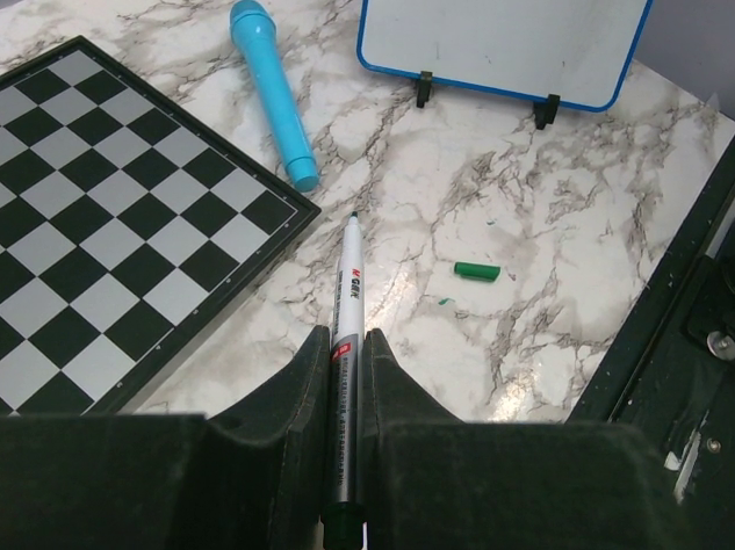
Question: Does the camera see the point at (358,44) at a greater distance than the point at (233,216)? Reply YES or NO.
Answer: YES.

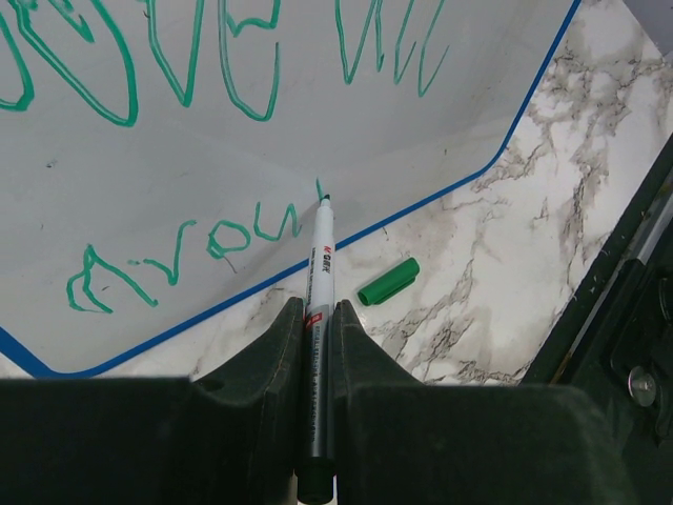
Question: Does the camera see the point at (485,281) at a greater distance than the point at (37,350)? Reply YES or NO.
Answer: YES.

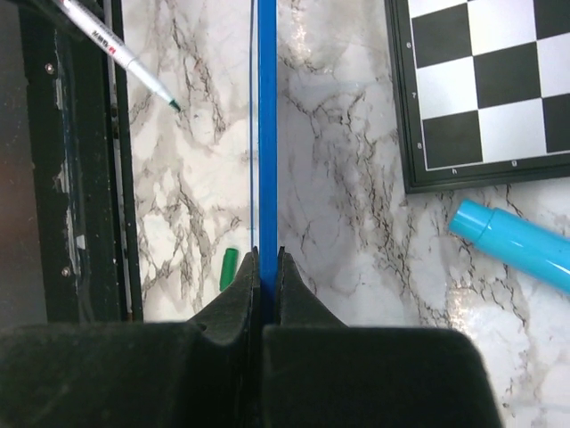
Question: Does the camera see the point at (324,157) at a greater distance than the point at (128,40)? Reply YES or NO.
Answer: NO.

